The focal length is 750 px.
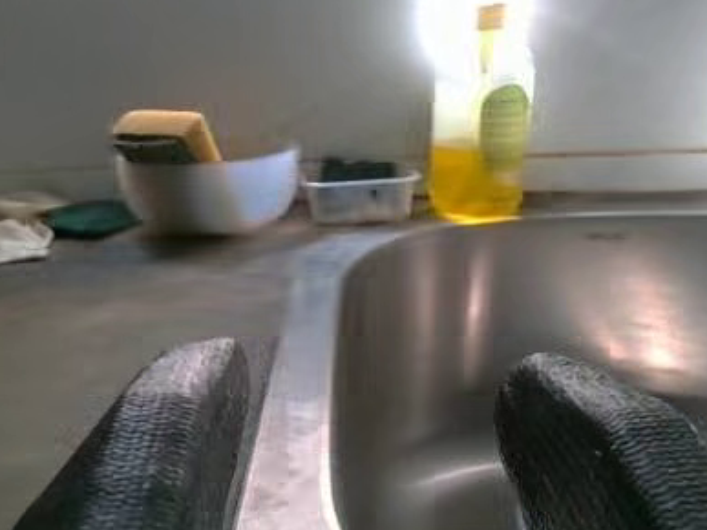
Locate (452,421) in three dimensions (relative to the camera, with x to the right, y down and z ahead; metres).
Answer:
(0.068, 0.109, 0.513)

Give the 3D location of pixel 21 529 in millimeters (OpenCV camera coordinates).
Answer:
(-29, 23, 62)

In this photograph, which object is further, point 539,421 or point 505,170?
point 505,170

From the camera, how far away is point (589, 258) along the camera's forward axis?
568 millimetres

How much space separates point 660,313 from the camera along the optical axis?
57.2 centimetres

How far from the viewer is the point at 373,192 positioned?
0.54 meters

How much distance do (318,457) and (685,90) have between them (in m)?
0.49

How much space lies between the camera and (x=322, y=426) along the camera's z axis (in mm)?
261

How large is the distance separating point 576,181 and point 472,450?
24.2cm

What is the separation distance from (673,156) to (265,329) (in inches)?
16.14

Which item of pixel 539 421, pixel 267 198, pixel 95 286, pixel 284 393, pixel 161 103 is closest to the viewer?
pixel 539 421

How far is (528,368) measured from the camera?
9.7 cm

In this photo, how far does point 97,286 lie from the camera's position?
1.418 feet

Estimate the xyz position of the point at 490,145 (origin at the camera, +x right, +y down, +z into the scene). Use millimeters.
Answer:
(97, -85, 535)

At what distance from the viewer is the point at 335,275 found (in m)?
0.44

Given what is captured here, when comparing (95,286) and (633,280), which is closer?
(95,286)

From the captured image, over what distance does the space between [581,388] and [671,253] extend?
1.730ft

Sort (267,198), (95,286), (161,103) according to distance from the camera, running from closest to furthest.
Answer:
(95,286)
(267,198)
(161,103)

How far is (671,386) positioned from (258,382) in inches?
15.88

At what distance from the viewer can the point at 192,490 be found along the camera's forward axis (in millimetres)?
66

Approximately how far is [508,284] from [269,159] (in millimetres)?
200

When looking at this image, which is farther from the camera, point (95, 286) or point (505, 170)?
point (505, 170)

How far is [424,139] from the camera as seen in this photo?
0.60 m
